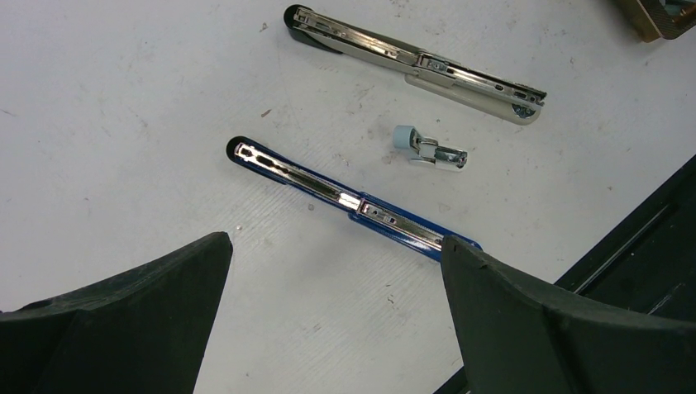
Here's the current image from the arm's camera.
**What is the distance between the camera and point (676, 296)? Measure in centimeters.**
40.1 cm

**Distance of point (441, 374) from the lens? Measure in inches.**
15.1 in

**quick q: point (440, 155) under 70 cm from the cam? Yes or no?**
Yes

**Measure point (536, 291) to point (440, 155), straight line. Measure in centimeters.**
30.6 cm

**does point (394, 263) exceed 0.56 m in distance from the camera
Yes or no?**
No

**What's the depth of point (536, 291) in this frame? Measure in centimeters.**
8.5 cm

